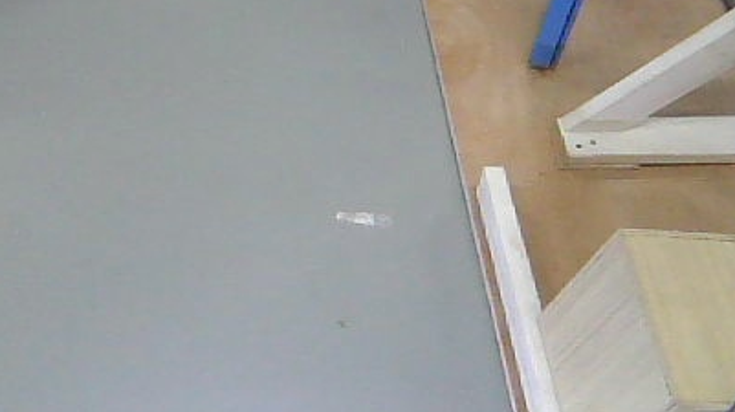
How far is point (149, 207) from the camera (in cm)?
151.0
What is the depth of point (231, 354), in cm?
133.2
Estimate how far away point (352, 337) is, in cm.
135.0
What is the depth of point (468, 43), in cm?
170.6
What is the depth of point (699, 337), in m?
1.00
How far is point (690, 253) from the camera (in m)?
1.07
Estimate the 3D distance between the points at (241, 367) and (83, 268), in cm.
30.3
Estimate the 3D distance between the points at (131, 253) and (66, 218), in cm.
12.9
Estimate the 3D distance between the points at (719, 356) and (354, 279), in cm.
55.0
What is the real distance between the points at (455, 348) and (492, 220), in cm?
20.5
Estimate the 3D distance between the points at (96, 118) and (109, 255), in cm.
28.7
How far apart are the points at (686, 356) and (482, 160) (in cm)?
57.6
